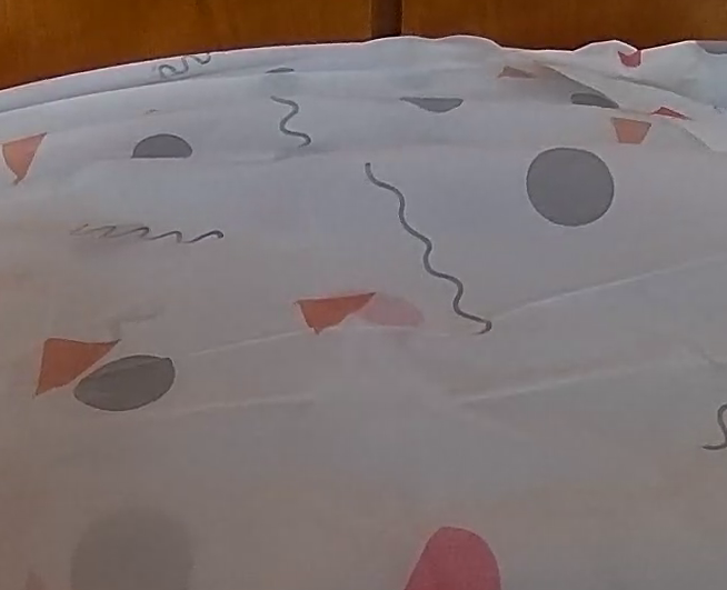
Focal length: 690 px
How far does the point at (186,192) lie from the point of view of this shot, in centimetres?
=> Approximately 29.6 cm
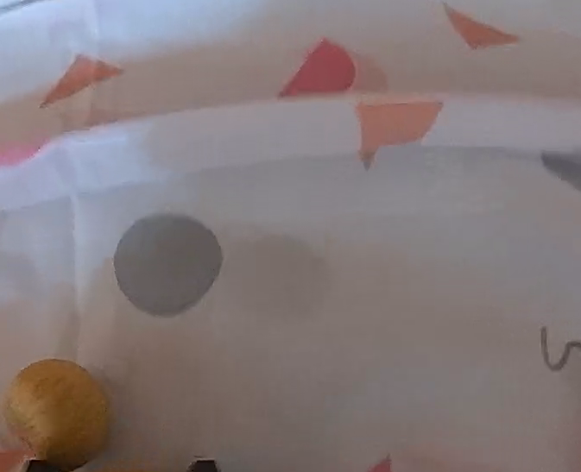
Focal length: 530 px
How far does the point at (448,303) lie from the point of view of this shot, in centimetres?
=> Approximately 14.1 cm
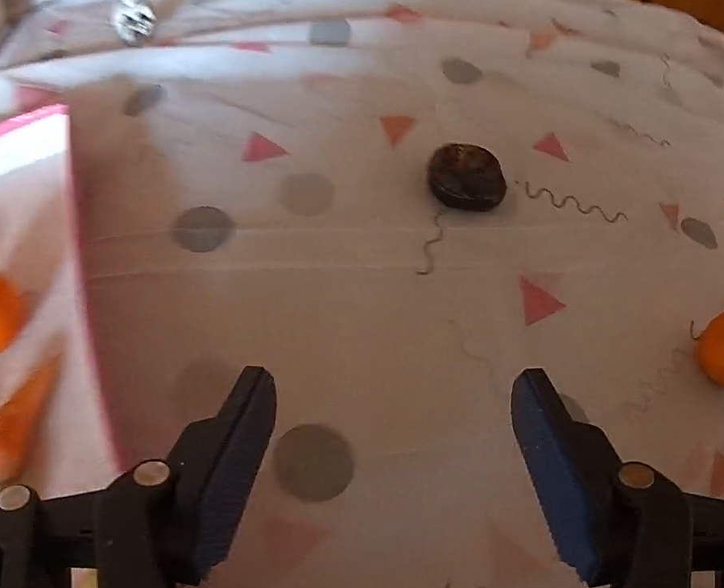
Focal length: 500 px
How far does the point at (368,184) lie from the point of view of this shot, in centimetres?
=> Approximately 25.9 cm
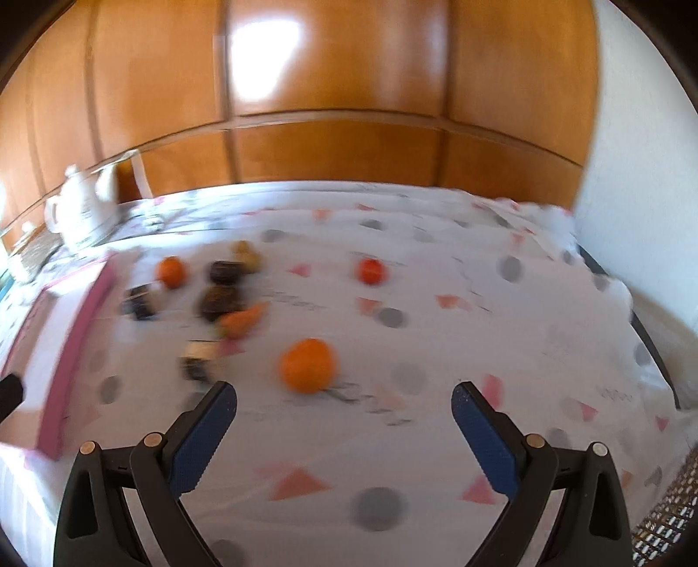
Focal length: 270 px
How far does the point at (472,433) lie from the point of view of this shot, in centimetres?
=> Approximately 8.3 cm
